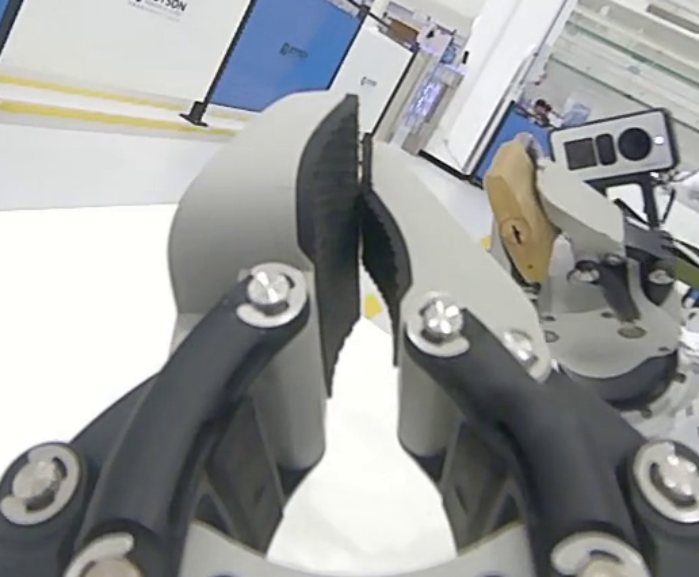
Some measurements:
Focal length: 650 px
pixel column 327, row 526-to-pixel column 138, row 145 depth gap = 239.7 centimetres.
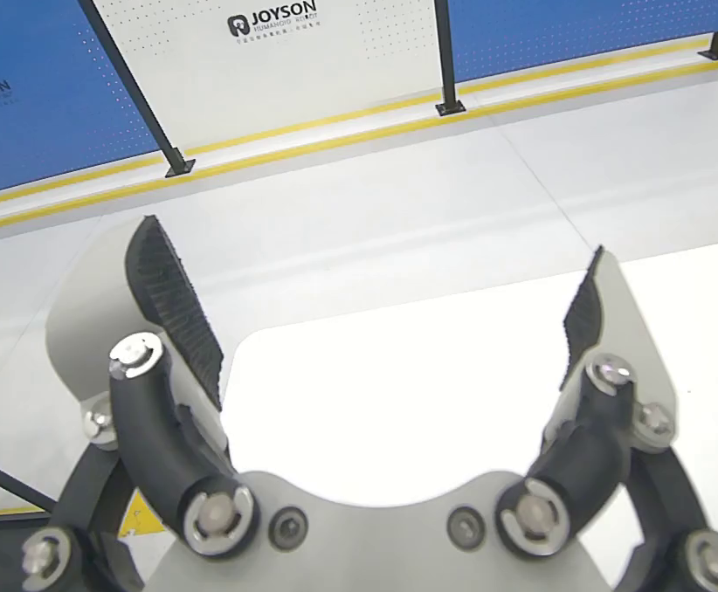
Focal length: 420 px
pixel column 648, row 173-to-pixel column 631, row 112 depth gap = 24.0 centimetres.
